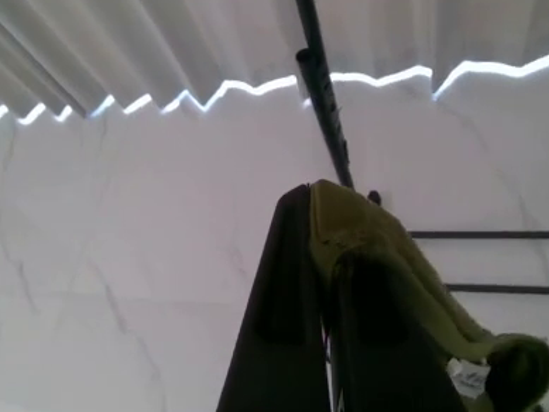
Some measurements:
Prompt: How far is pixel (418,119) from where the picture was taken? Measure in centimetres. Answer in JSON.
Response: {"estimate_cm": 138.3}

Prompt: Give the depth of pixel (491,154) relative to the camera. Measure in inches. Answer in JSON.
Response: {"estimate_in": 49.8}

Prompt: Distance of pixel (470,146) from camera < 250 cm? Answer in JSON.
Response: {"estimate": true}

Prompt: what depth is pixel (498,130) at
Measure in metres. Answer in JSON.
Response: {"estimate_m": 1.291}

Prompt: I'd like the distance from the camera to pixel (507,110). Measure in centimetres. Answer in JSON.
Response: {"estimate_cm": 131.0}

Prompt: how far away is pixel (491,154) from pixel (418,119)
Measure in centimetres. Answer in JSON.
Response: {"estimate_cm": 23.8}

